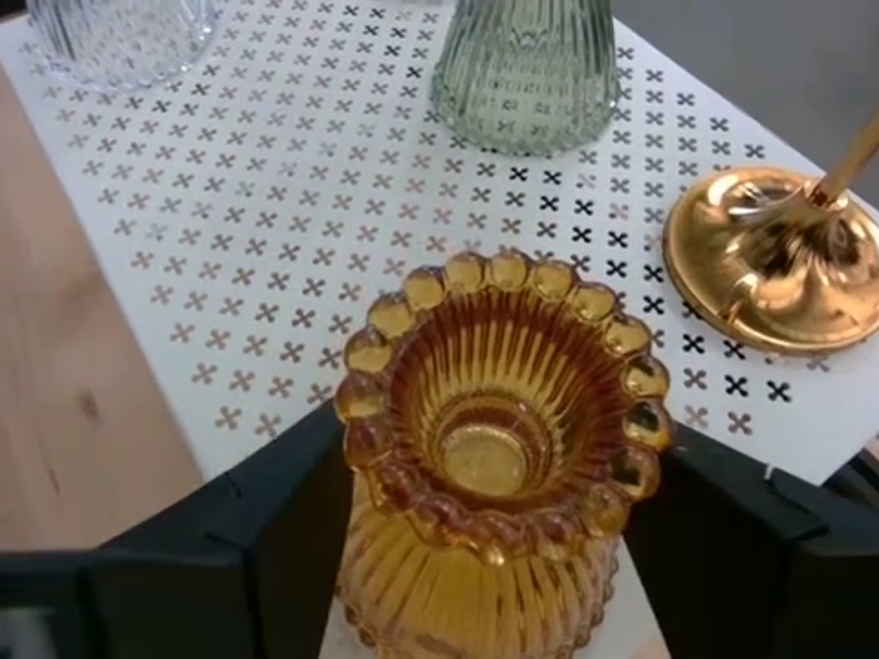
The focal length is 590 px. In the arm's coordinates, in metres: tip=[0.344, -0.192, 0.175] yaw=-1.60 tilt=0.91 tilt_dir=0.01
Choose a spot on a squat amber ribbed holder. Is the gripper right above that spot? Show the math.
Squat amber ribbed holder: pixel (493, 440)
Going straight down, the gripper lands at: (492, 429)
Gap right in the picture ≈ 0.000 m
Gap up in the picture ≈ -0.004 m
Picture right, in the arm's axes = (cos(yaw), sin(yaw)) = (cos(-1.60), sin(-1.60)) = (-0.029, -1.000)
Picture up, in the arm's axes = (-sin(yaw), cos(yaw)) = (1.000, -0.029)
Move = gap right · picture right + gap up · picture up = 0.000 · (-0.029, -1.000) + (-0.004) · (1.000, -0.029) = (-0.004, 0.000) m
New position = tip + move = (0.344, -0.192) + (-0.004, 0.000) = (0.340, -0.192) m
Distance to move = √((-0.004)² + 0.000²) = 0.004 m
Lined up (within 0.02 m)? 0.004 < 0.02, so yes
